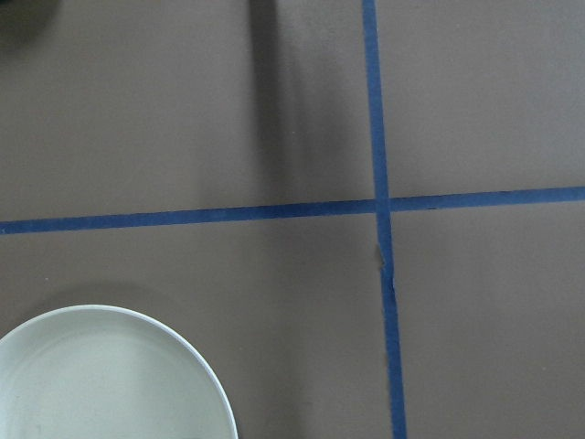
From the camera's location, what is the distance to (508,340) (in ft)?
0.986

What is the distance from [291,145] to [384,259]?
10.8 centimetres

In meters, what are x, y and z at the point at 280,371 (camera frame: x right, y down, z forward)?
(-0.010, 0.112, 0.308)

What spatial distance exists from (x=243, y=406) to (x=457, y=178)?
0.228m

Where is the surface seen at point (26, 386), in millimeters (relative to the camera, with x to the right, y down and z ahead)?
(-199, 125, 312)

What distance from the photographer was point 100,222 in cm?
32.1

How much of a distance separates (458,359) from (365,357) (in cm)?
6.6

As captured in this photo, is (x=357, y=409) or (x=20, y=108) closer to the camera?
(x=357, y=409)

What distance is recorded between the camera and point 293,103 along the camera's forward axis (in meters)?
0.318

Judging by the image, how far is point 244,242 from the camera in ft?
1.030

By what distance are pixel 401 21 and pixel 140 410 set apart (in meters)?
0.348

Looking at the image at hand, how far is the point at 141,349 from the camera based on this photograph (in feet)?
1.019

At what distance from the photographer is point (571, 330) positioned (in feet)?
0.980

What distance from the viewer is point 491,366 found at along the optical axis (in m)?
0.300

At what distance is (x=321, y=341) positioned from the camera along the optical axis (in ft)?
1.007

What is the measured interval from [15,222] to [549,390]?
0.412 metres

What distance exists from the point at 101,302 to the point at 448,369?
10.24 inches

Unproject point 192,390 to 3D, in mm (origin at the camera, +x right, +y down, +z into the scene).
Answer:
(-73, 125, 306)

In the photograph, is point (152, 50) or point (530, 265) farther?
point (152, 50)

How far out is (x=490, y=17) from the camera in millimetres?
314
